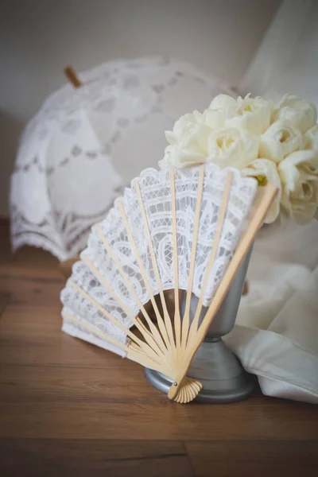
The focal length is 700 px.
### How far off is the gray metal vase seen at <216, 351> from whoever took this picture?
74.3 cm

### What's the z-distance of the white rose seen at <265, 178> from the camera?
67.4 cm

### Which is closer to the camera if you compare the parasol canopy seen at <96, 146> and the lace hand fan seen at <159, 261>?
The lace hand fan

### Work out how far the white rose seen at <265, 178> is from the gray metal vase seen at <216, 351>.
19.6 cm

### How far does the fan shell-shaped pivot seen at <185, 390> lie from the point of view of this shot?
71.1 cm

